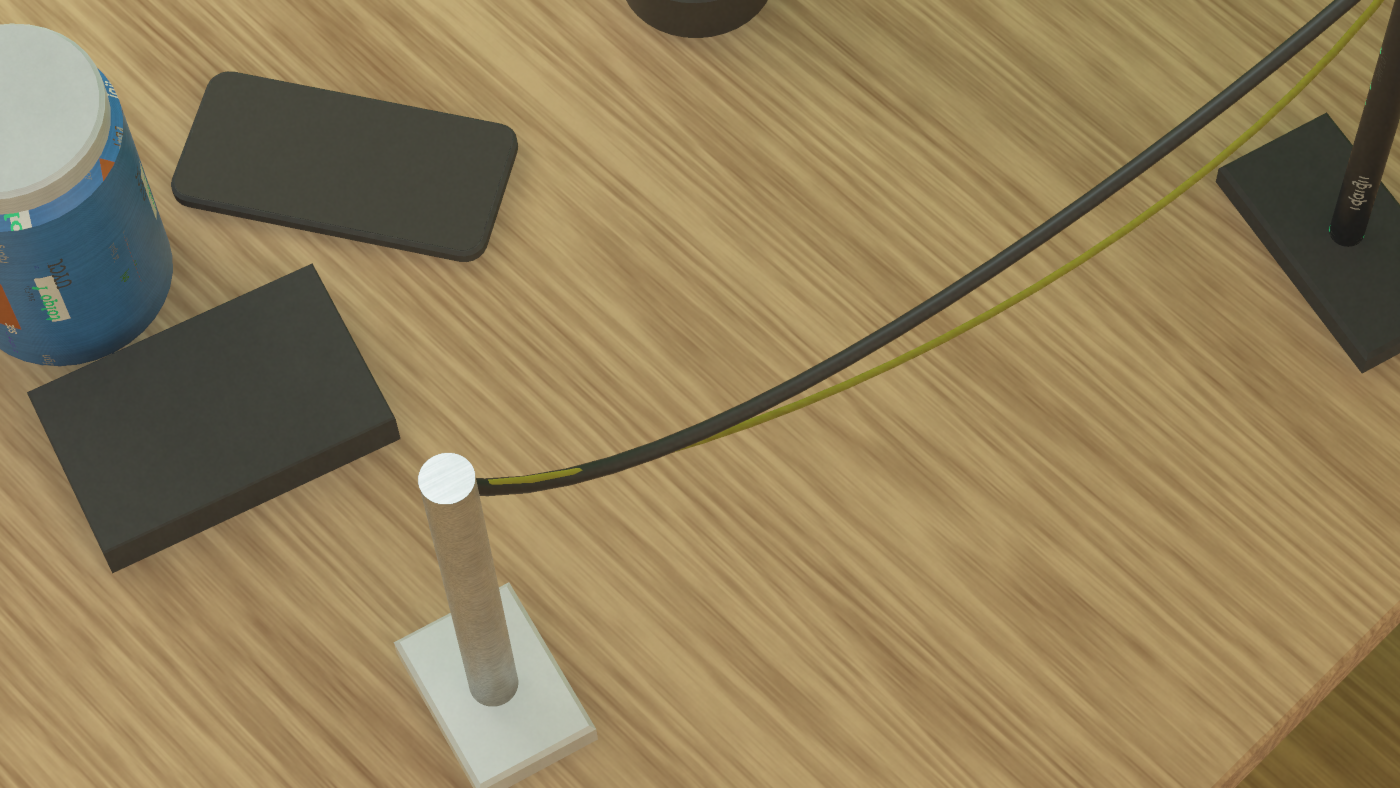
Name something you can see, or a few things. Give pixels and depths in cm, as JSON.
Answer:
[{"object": "phone", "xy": [346, 166], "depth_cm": 136.7}]

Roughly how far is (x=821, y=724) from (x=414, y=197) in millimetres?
296

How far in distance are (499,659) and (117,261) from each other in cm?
23.6

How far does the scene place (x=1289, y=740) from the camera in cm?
191.2

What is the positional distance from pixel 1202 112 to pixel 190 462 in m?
0.434

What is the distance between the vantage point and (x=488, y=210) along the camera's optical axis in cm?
135.5

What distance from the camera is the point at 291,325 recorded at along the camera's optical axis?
131.8 cm

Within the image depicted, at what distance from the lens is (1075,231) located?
53.19 inches

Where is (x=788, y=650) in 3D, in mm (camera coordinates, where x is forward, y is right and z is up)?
(1265, 35, -103)

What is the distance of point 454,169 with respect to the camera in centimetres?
136.5

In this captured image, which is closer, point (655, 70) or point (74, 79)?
point (74, 79)

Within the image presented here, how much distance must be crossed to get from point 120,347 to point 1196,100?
18.76 inches

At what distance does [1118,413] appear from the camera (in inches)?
51.57

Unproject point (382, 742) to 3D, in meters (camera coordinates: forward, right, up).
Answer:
(1.252, -0.126, -0.138)

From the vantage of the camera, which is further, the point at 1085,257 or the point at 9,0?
the point at 9,0

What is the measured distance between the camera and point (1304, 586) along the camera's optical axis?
1.271m

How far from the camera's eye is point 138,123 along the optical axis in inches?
54.76

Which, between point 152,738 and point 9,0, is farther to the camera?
point 9,0
